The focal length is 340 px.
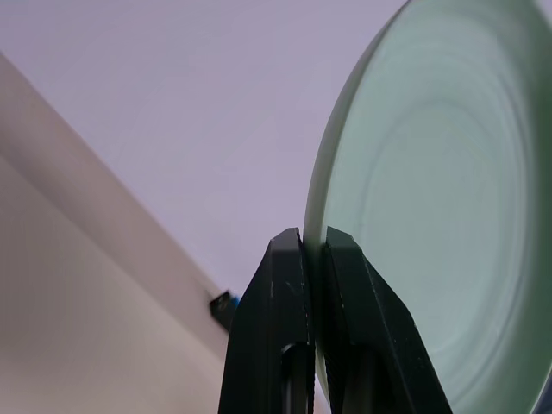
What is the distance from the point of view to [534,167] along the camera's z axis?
0.600 ft

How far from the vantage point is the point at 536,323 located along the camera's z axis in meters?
0.180

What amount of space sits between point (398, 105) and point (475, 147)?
61 millimetres

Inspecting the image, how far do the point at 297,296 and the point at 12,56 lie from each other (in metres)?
0.542

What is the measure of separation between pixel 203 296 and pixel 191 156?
228 millimetres

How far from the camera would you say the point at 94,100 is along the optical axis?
47.7 centimetres

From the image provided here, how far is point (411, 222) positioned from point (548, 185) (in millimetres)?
113

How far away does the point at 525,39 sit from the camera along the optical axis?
0.496 feet

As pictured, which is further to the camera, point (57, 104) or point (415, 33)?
point (57, 104)

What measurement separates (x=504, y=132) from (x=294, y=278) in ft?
0.521

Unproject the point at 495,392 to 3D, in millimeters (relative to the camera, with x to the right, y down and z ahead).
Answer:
(105, 88, 160)

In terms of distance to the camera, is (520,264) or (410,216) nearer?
(410,216)

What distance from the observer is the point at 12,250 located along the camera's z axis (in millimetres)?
233

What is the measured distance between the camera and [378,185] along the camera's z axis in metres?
0.122

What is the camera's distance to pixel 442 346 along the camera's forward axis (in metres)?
0.154

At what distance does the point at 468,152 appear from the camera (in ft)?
0.514

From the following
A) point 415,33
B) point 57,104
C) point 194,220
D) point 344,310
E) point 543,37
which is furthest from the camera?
point 194,220

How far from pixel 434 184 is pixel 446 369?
8.4cm

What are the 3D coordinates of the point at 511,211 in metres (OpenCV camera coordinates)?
(0.128, 0.002, 0.183)

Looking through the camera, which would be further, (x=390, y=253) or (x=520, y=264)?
(x=520, y=264)

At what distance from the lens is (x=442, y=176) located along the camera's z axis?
0.145 meters

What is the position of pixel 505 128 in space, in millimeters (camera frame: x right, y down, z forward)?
(116, -40, 169)

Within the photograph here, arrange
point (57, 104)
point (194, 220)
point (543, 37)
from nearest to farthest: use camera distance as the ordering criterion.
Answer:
point (543, 37)
point (57, 104)
point (194, 220)
